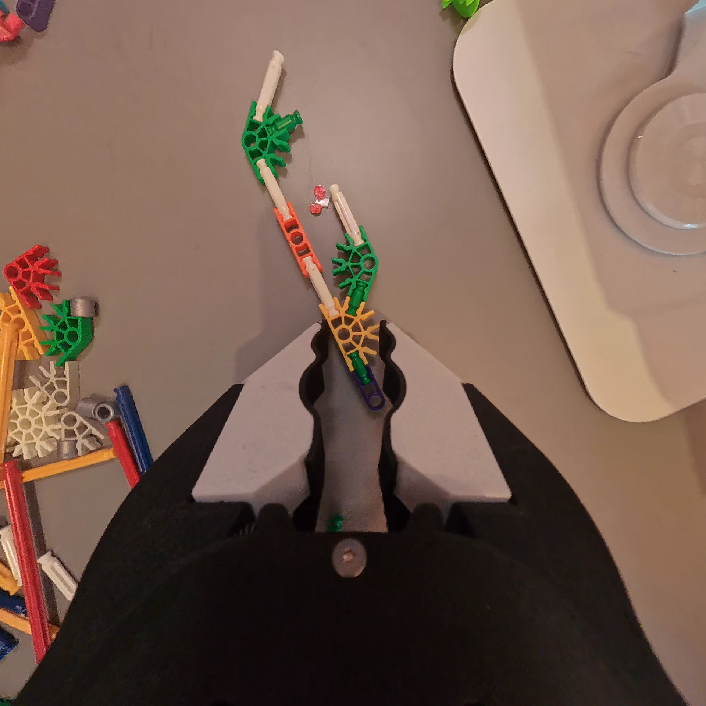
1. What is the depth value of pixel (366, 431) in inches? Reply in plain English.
Along the camera's viewing axis, pixel (366, 431) is 6.4 inches out.
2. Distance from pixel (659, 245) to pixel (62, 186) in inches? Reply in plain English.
Straight-line distance, pixel (62, 186) to pixel (659, 245): 12.1 inches.
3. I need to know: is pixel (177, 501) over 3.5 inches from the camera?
No
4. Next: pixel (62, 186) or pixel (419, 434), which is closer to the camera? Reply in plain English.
Between pixel (62, 186) and pixel (419, 434), the one closer to the camera is pixel (419, 434).
